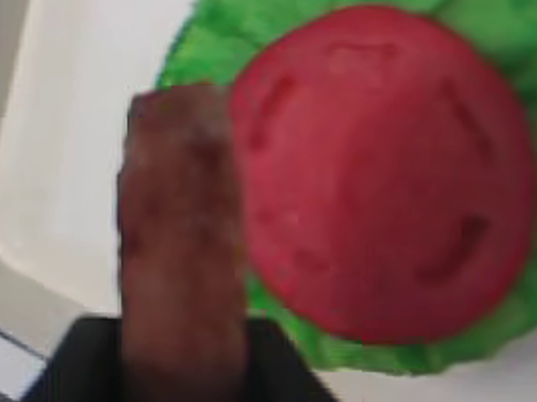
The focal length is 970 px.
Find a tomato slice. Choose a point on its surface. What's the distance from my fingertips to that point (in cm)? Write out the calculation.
Where the fingertips would meet: pixel (173, 381), depth ≈ 12.2 cm
Tomato slice: pixel (384, 144), depth ≈ 23.9 cm
Forward = object depth - fingertip depth = 23.9 - 12.2 = 11.7 cm
Right of the fingertips ≈ 5.2 cm
Down from the fingertips ≈ -3.5 cm
Distance = √(forward² + right² + down²) = √(11.7² + 5.2² + (-3.5)²) = 13.3 cm
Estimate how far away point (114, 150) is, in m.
0.309
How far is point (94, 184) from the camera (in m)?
0.315
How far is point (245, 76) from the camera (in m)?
0.254
